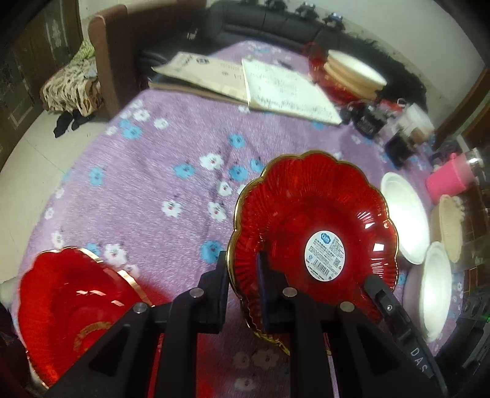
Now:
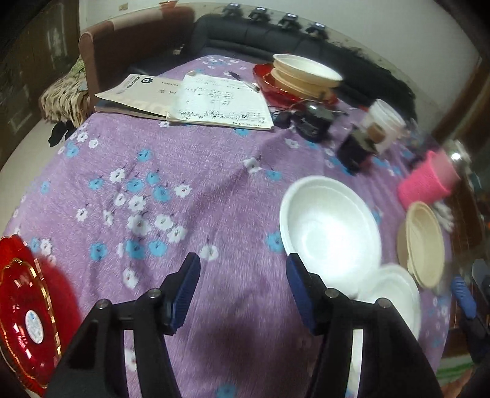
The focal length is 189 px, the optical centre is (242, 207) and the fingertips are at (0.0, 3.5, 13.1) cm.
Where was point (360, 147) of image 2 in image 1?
[407, 148]
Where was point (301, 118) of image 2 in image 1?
[361, 116]
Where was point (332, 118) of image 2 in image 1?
[385, 120]
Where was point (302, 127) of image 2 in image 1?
[361, 125]
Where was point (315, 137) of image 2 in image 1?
[370, 135]
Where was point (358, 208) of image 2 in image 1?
[414, 199]
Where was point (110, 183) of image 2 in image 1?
[205, 170]
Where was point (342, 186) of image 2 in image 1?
[404, 181]
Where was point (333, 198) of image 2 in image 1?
[397, 190]
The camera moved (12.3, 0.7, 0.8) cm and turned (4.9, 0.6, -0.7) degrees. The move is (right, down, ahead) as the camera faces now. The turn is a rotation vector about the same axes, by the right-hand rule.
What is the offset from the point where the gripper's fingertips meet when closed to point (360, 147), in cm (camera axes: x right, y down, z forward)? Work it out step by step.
In image 1: (407, 148)
Lens distortion: too large to triangulate
Depth by eye ~ 24.3 cm
Right of the camera ~ 18.3 cm
Down from the camera ~ -9.3 cm
Offset = (right, down, depth) - fingertips = (18.3, -9.3, 24.3) - (0.0, 3.5, 13.1) = (18.3, -12.8, 11.2) cm
Between the fingers? no
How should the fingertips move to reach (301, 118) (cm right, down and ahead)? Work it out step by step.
In image 1: (361, 116)
Lens distortion: too large to triangulate
Depth by eye ~ 28.1 cm
Right of the camera ~ 9.9 cm
Down from the camera ~ -14.9 cm
Offset = (right, down, depth) - fingertips = (9.9, -14.9, 28.1) - (0.0, 3.5, 13.1) = (9.9, -18.4, 15.0) cm
Between the fingers? no
